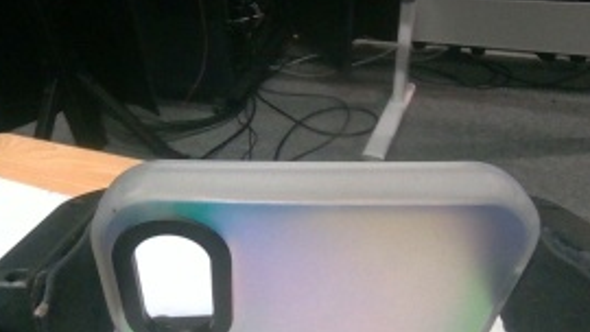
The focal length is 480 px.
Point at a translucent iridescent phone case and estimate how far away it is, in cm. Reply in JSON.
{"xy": [370, 252], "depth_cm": 6.7}
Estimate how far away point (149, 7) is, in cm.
140.6
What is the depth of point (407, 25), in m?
1.50
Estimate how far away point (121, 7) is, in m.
1.39
